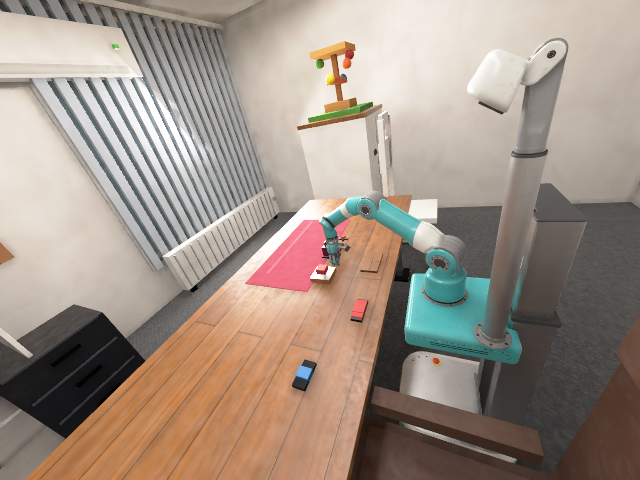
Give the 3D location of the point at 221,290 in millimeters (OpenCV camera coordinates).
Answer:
(-567, 291, 1410)

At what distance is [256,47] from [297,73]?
2.072 feet

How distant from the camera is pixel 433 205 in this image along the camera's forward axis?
2.21 meters

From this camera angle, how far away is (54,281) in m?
1.90

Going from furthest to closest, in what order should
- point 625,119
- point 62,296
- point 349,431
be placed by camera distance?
point 625,119 → point 62,296 → point 349,431

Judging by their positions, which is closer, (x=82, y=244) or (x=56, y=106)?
(x=56, y=106)

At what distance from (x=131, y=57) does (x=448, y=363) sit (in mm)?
3444

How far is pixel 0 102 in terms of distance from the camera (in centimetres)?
164.2

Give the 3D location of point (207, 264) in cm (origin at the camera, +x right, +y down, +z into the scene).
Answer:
(-133.6, 29.1, 290.8)

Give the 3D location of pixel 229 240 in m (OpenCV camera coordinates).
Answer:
(-1.186, 0.007, 3.211)

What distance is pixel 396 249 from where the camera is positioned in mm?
1403

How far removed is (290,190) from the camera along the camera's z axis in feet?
13.43

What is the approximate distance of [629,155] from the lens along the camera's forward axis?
2388mm

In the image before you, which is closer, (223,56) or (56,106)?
(56,106)

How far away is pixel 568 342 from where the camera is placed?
1489 millimetres

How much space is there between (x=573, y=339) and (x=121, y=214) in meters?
3.49

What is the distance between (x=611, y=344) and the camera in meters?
1.43

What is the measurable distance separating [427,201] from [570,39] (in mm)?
1840

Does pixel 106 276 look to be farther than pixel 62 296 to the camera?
Yes

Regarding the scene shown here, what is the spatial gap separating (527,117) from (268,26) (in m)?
3.62

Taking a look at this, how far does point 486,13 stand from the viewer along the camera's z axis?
2255mm

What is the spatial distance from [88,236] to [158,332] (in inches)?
40.74

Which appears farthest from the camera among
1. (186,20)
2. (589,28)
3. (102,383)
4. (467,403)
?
(186,20)
